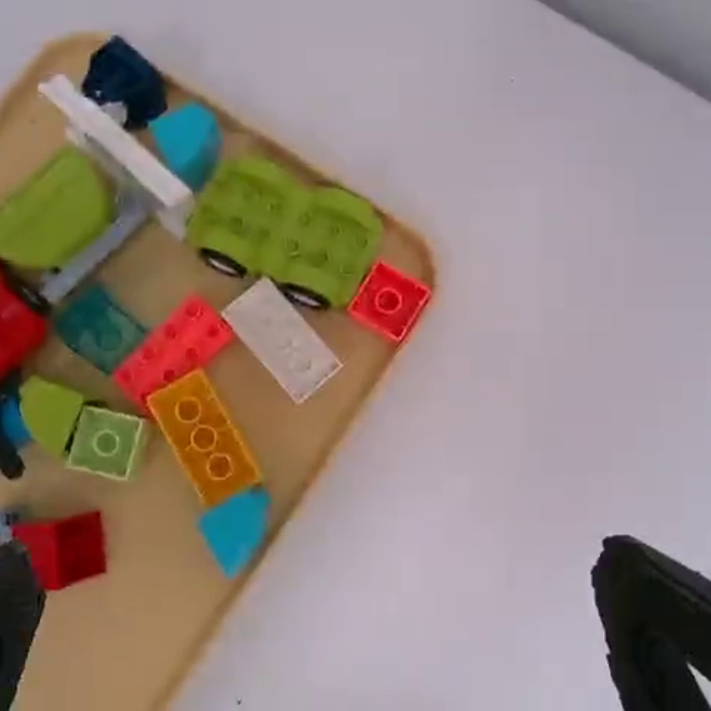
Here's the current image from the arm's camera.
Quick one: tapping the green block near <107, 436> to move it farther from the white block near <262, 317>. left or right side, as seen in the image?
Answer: right
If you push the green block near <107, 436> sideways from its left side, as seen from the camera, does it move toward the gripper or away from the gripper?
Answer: toward the gripper
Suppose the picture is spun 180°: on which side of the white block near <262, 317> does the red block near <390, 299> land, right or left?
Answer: left
